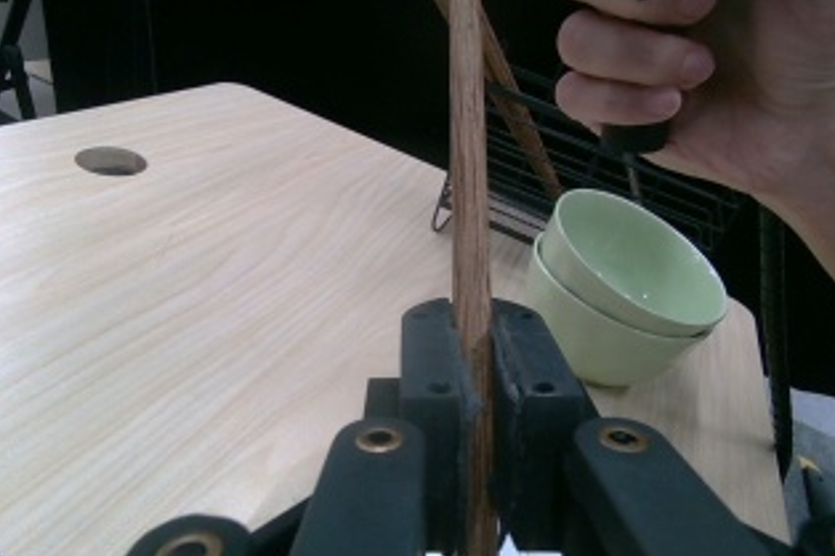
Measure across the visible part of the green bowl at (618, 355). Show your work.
Actual span ≈ 9.1 cm
Edge pixels: (528, 288), (660, 368)
Span in the image = √((660 − 528)² + (368 − 288)²) = 154 px
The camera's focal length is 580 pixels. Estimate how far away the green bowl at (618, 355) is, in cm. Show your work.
Distance from the camera = focal length × actual span / span in the image = 580 × 9.1 / 154 = 34.3 cm
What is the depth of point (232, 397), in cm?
28.7
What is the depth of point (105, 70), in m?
1.381
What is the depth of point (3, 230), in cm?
34.1
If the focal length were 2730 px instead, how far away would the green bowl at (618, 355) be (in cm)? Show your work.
Distance from the camera = focal length × actual span / span in the image = 2730 × 9.1 / 154 = 161.3 cm
